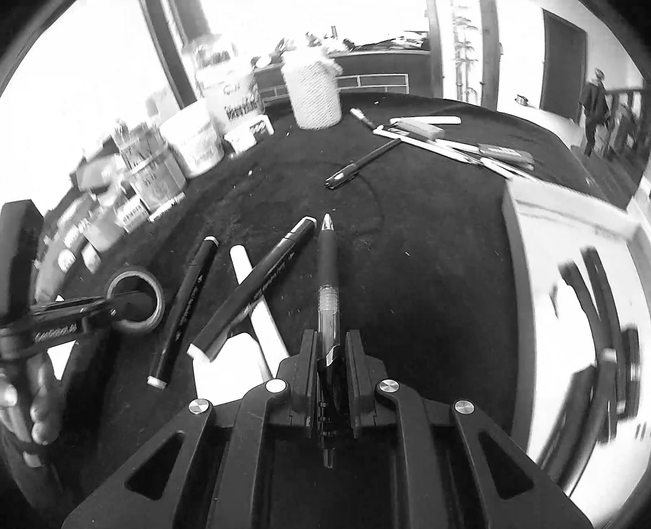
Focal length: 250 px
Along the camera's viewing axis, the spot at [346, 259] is 195mm out.
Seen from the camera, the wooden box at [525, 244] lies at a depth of 127mm.
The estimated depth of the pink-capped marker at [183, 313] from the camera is 181mm.
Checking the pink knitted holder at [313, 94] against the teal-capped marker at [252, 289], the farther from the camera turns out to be the pink knitted holder.
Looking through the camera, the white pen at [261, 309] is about 166mm away.
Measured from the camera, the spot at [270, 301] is 184mm away.
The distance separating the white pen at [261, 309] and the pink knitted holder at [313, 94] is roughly 337mm.
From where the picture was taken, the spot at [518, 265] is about 141mm away.
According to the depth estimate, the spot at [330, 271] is 141mm from the camera.
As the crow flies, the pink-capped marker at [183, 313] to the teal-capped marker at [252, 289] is 74mm.
